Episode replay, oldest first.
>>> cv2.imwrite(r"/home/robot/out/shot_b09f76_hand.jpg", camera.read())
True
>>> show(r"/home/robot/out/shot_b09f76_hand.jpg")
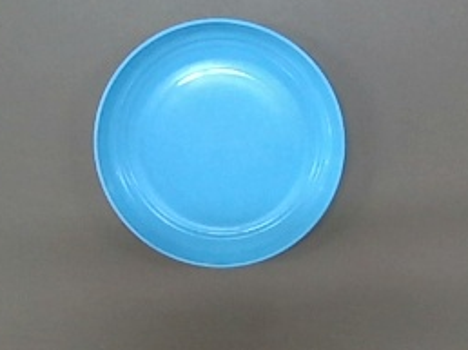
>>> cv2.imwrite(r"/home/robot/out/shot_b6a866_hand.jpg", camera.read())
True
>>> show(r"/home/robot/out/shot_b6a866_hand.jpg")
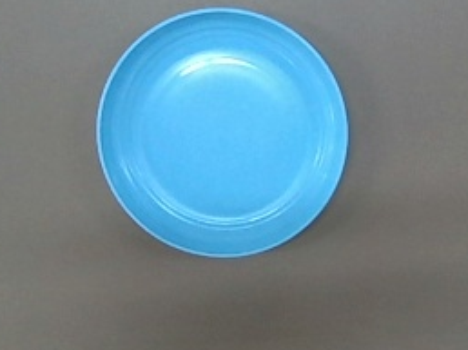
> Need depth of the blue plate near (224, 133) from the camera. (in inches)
about 22.5 inches
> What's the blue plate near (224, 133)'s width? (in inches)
about 7.8 inches
